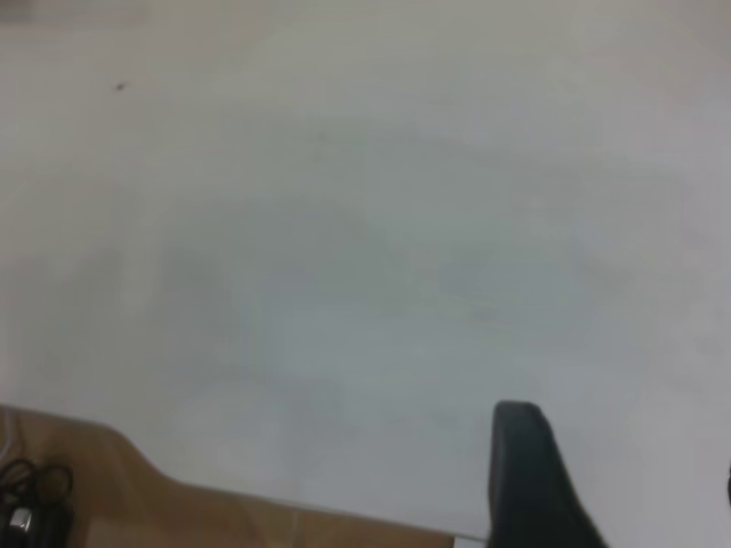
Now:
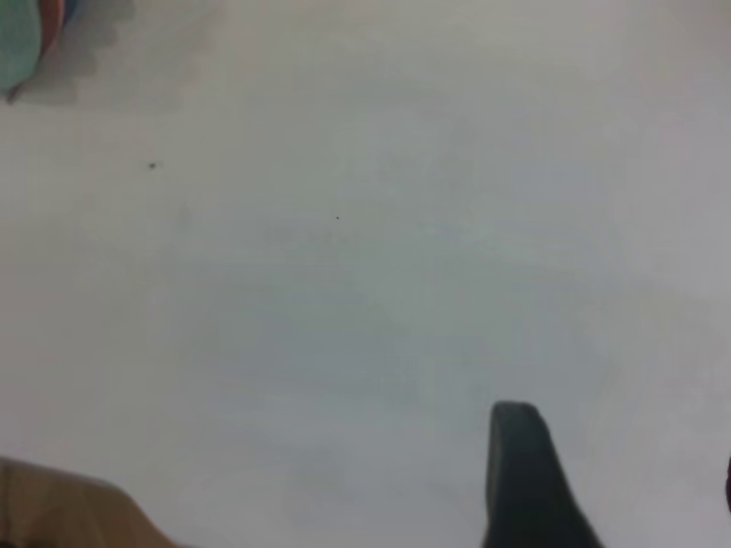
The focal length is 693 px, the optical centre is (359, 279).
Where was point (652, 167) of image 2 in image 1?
[658, 65]
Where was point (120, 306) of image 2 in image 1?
[98, 243]
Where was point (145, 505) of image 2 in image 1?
[139, 446]
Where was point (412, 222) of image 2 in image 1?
[402, 138]
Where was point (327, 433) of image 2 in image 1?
[320, 366]
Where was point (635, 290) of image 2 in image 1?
[638, 202]
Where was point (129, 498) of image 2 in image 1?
[122, 440]
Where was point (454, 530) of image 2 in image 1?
[451, 458]
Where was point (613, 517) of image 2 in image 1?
[613, 439]
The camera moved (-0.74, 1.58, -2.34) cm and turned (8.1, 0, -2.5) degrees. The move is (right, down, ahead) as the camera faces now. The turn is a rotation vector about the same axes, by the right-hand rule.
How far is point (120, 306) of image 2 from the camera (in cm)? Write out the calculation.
In image 1: (98, 243)
Lens distortion: small
Without the rotation = (98, 243) rotated by (-8.1, 0, 2.5) degrees = (97, 330)
Shift in y = 330 - 306 = 24 px
Pixels from centre = 330 - 279 = 51 px
Depth = (focal length * move down - pixels from centre * move ahead) / shift = (693 * 1.58 - 51 * (-2.34)) / 24 = (1094.94 - (-119.34)) / 24 = 1214.28 / 24 = 50.6 cm
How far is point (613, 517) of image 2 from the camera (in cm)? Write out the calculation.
In image 1: (613, 439)
Lens distortion: small
Without the rotation = (613, 439) rotated by (-8.1, 0, 2.5) degrees = (615, 558)
Shift in y = 558 - 517 = 41 px
Pixels from centre = 558 - 279 = 279 px
Depth = (focal length * move down - pixels from centre * move ahead) / shift = (693 * 1.58 - 279 * (-2.34)) / 41 = (1094.94 - (-652.86)) / 41 = 1747.8 / 41 = 42.6 cm
